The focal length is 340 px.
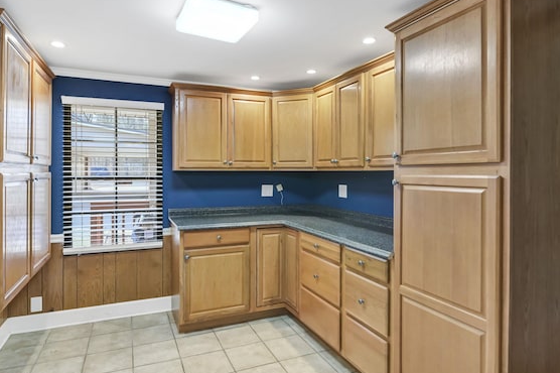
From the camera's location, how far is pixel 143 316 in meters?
3.33

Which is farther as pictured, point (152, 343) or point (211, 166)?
point (211, 166)

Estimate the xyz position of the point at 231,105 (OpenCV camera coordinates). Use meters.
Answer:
(-0.49, -0.81, 3.40)

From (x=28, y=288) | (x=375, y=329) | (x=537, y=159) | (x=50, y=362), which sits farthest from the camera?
(x=28, y=288)

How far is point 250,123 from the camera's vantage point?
3485mm

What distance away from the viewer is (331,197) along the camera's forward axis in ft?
12.3

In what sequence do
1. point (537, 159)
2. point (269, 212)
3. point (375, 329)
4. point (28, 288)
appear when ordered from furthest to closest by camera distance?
point (269, 212) > point (28, 288) > point (375, 329) > point (537, 159)

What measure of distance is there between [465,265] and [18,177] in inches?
100.0

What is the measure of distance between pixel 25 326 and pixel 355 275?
289cm

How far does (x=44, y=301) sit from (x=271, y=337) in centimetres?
206

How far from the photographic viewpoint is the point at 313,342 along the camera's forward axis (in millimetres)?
2825

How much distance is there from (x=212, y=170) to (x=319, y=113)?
1.23 metres

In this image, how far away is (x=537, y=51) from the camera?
55.3 inches

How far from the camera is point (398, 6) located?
1950 millimetres

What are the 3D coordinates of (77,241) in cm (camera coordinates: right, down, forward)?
(-189, 51, 314)

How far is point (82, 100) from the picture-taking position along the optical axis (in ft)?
10.2

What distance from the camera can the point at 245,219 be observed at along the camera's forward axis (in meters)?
3.35

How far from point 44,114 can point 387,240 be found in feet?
9.37

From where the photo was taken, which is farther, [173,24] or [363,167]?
[363,167]

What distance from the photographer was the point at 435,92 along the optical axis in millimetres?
1634

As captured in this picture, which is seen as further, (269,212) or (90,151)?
(269,212)

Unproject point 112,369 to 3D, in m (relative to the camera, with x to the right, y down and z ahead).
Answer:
(-1.19, 1.30, 2.41)

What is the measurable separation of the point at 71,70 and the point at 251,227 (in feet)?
7.14
